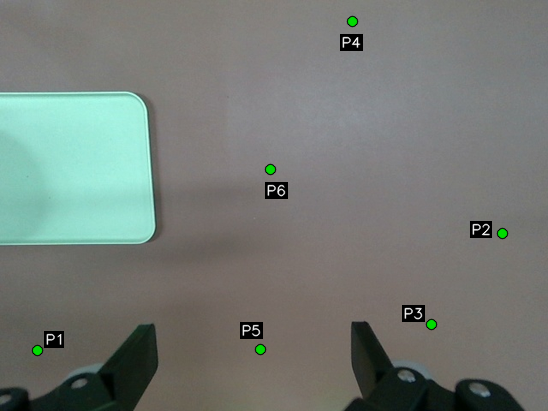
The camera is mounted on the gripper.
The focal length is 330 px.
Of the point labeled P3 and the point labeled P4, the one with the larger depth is the point labeled P3.
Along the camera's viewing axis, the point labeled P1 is 65 cm out.
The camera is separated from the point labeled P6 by 59 cm.
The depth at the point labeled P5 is 65 cm.
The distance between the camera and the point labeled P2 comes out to 61 cm.
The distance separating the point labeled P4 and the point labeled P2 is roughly 46 cm.
